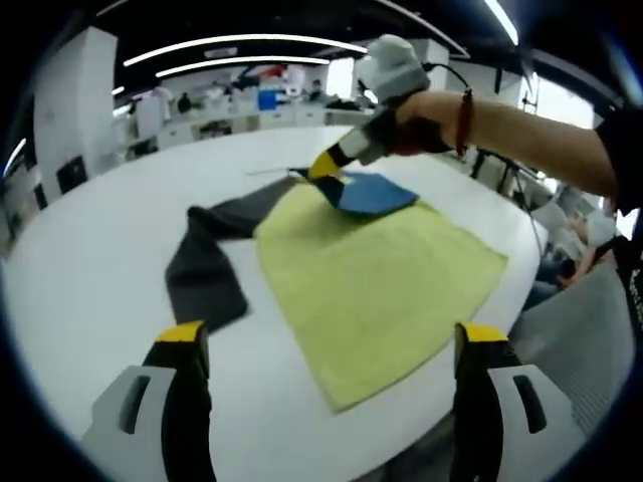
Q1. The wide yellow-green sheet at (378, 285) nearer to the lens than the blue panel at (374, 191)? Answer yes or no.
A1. yes

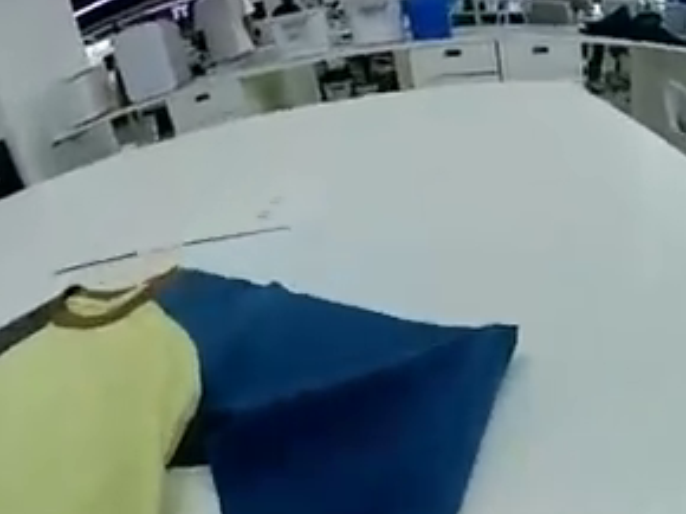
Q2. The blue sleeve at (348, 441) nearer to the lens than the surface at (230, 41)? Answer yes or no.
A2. yes

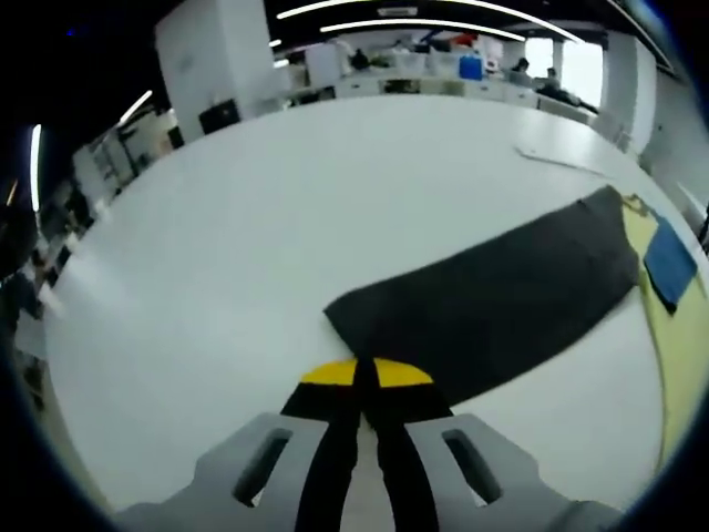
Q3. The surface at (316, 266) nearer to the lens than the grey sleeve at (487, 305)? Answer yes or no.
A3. no

